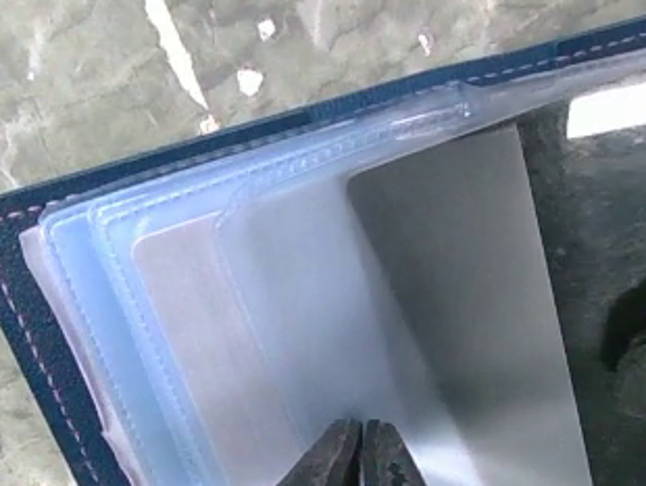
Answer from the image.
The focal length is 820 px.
Prompt: How long would a straight line from the point at x=224, y=92 to the point at x=134, y=67 be, in metres?
Response: Roughly 0.014 meters.

Prompt: What is the distance between the point at x=180, y=149 and the point at x=346, y=380, measured point to point, in metres?
Response: Roughly 0.049 meters.

Prompt: Is the point at x=34, y=220 more distant from the camera than 0.06 meters?
Response: Yep.

Prompt: Straight-line distance, the point at x=34, y=220 to the point at x=105, y=55, in metres?
Response: Roughly 0.029 meters.

Prompt: So how far away from us is the point at x=499, y=293 in this picture, in metres?
Response: Roughly 0.141 meters.

